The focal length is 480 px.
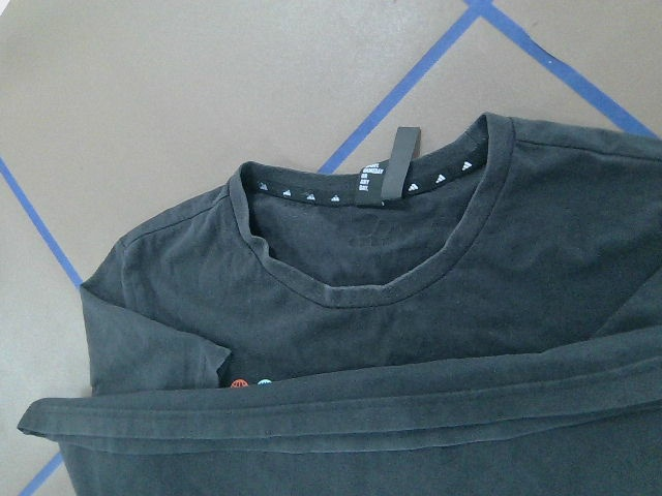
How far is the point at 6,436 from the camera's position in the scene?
46.1 centimetres

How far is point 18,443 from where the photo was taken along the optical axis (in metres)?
0.454

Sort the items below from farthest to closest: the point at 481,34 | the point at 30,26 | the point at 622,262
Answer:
the point at 30,26 → the point at 481,34 → the point at 622,262

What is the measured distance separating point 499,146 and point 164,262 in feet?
0.918

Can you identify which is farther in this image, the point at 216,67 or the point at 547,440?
the point at 216,67

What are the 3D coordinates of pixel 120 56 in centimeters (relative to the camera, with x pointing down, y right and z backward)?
(-17.6, -19.6, -44.1)

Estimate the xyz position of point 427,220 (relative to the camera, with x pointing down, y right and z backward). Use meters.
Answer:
(-0.018, 0.065, -0.328)

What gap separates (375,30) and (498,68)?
0.094m

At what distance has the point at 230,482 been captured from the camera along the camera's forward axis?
0.368 m

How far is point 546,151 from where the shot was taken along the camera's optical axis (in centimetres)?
30.1

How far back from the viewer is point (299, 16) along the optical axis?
1.236 feet

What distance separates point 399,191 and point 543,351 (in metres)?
0.138

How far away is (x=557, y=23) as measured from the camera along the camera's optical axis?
1.017 feet

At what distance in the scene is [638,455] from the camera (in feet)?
0.894

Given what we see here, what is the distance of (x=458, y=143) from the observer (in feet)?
1.056

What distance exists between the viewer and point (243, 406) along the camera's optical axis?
36.2 centimetres

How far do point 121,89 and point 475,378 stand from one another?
388mm

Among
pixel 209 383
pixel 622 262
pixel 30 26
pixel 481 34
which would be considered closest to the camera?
pixel 622 262

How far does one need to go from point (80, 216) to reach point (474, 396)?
0.375m

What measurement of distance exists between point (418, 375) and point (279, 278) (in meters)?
0.124

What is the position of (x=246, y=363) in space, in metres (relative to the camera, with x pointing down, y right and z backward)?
(0.091, -0.067, -0.372)

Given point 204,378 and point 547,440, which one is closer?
point 547,440

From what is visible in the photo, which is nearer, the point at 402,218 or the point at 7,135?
the point at 402,218
